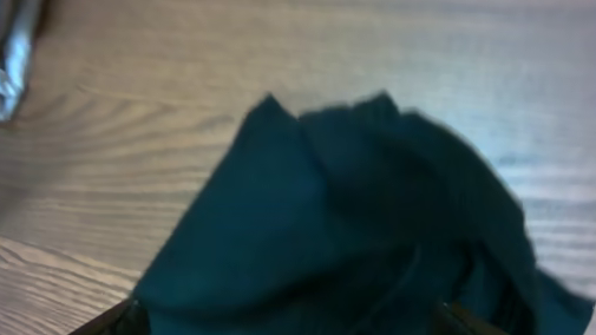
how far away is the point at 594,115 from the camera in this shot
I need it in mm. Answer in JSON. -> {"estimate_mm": 219}
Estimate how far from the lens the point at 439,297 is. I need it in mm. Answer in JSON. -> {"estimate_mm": 214}
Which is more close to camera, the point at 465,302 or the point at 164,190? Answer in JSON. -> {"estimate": "point at 465,302"}
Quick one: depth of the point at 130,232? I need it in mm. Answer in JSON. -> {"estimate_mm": 268}
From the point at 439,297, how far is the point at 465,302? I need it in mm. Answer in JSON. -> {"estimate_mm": 13}
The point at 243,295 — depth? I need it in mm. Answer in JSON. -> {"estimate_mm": 237}
